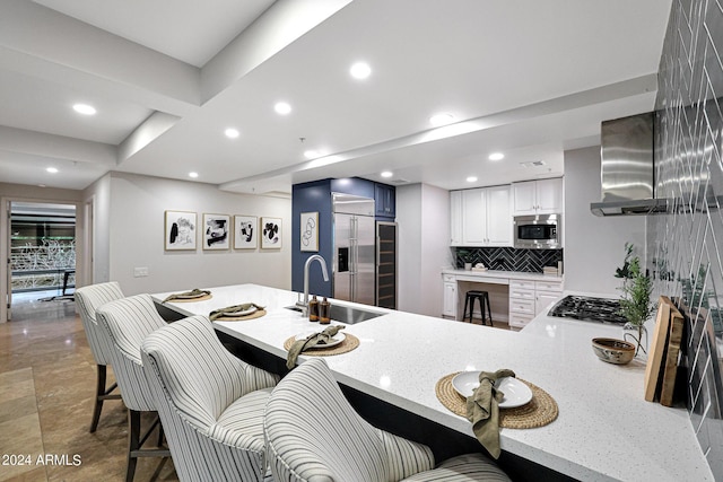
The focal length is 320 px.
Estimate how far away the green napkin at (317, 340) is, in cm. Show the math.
Edge pixels: (285, 364), (344, 325)
True span ~ 31.9 cm
Span in pixels = sqrt((344 - 285)**2 + (364 - 325)**2) = 71 px
Distance from the camera = focal length * true span / span in pixels = 320 * 31.9 / 71 = 143.8 cm
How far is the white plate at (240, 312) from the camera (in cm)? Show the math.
Edge pixels: (226, 315), (257, 307)
True span ~ 21.3 cm
Span in pixels = sqrt((257 - 226)**2 + (315 - 307)**2) = 32 px
Distance from the camera = focal length * true span / span in pixels = 320 * 21.3 / 32 = 213.0 cm
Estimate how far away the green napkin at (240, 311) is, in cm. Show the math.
Edge pixels: (208, 315), (265, 309)
True span ~ 37.7 cm
Span in pixels = sqrt((265 - 208)**2 + (315 - 309)**2) = 57 px
Distance from the camera = focal length * true span / span in pixels = 320 * 37.7 / 57 = 211.6 cm
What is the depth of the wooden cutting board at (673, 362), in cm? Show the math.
Edge pixels: (677, 309), (666, 406)
True span ~ 29.0 cm
Span in pixels = sqrt((677 - 666)**2 + (406 - 309)**2) = 98 px
Distance from the camera = focal length * true span / span in pixels = 320 * 29.0 / 98 = 94.7 cm
